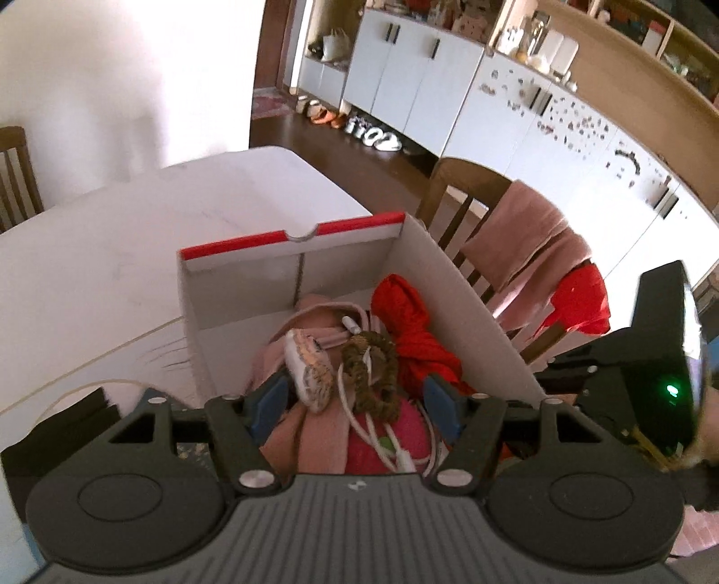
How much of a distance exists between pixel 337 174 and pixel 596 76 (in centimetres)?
168.5

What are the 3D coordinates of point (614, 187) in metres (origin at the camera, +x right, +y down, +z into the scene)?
(1.274, -0.553, 1.229)

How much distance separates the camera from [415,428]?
21.8cm

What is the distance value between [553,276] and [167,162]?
1.275 metres

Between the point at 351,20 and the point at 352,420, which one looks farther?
the point at 351,20

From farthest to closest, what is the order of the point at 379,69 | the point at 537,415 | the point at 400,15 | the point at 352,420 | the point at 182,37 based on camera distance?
the point at 379,69, the point at 400,15, the point at 182,37, the point at 352,420, the point at 537,415

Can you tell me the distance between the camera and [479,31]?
143.3 centimetres

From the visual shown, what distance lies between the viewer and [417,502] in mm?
53

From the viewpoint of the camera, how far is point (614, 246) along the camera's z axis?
135.6 centimetres

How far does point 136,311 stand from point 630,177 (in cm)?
186.4

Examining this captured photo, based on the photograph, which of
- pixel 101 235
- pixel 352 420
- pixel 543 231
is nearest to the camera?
pixel 352 420

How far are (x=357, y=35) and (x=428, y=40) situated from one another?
0.637 m

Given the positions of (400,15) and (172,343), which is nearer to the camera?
(172,343)

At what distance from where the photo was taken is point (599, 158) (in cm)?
122.7

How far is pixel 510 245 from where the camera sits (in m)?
0.624

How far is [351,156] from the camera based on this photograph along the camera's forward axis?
2107 millimetres

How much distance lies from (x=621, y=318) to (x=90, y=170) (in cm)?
254.7

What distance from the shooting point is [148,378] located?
0.263 metres

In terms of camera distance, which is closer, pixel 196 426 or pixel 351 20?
pixel 196 426

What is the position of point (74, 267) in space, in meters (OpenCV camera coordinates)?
(-0.344, -0.039, 0.302)

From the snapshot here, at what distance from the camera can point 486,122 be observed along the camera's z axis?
160.8cm

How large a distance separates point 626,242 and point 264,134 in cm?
231.9

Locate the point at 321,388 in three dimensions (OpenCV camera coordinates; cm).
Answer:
(-2.2, 5.7, 21.1)
